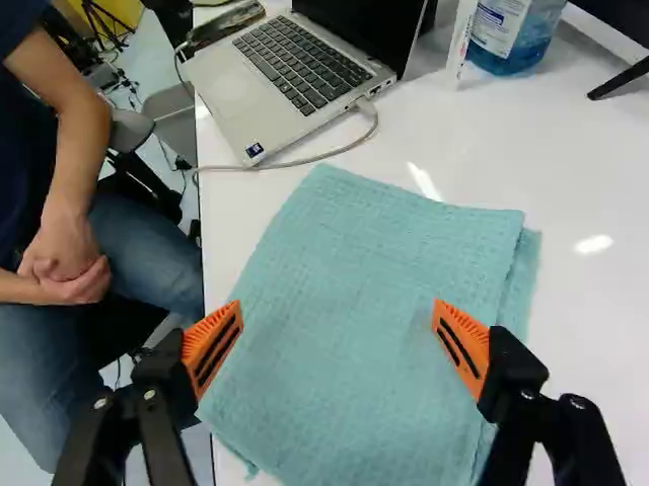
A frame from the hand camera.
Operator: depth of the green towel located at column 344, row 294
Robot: Approximately 20.1 cm.
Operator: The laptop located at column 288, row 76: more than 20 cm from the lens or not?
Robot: Yes.
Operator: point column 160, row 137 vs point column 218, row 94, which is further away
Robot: Point column 160, row 137.
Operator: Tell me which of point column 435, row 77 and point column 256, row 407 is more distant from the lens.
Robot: Point column 435, row 77.
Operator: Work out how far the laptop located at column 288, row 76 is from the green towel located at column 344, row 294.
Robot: Approximately 32.1 cm.
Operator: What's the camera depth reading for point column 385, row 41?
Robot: Approximately 29.9 cm.
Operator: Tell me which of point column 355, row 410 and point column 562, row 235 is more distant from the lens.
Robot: Point column 562, row 235.
